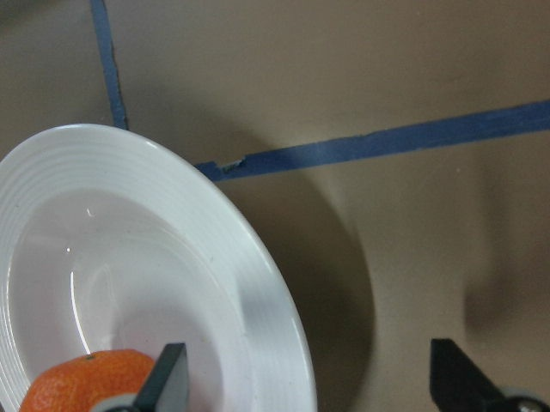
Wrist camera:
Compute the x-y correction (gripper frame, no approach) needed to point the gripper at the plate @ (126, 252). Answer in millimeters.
91 mm to the left; 27 mm up
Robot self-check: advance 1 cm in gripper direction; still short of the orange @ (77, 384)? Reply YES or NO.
YES
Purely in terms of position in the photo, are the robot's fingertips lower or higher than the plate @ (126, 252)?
Lower
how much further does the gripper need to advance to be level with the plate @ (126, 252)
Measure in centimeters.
5.4 cm
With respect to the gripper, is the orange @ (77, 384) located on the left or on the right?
Left
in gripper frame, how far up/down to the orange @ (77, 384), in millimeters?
27 mm down
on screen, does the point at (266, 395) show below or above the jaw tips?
Below
